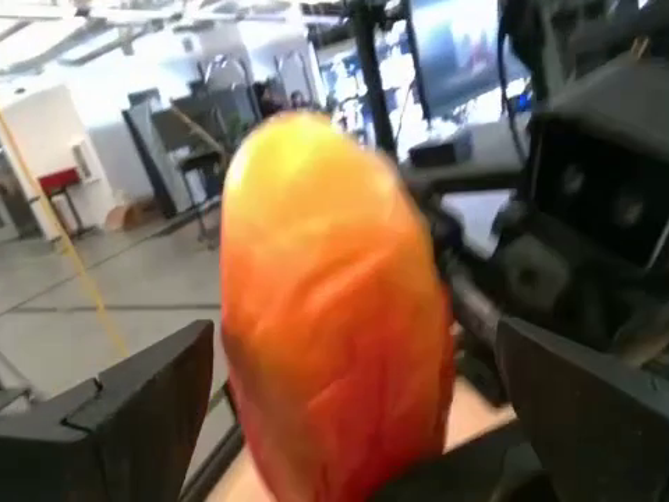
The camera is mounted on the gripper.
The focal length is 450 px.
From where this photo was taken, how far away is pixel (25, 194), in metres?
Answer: 5.201 m
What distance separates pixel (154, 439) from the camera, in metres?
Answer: 0.075 m
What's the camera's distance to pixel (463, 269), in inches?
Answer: 6.9 in
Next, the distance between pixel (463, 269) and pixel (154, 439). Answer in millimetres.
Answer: 131 mm
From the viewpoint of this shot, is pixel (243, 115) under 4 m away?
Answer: No
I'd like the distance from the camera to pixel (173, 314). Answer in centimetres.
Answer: 332.4 cm
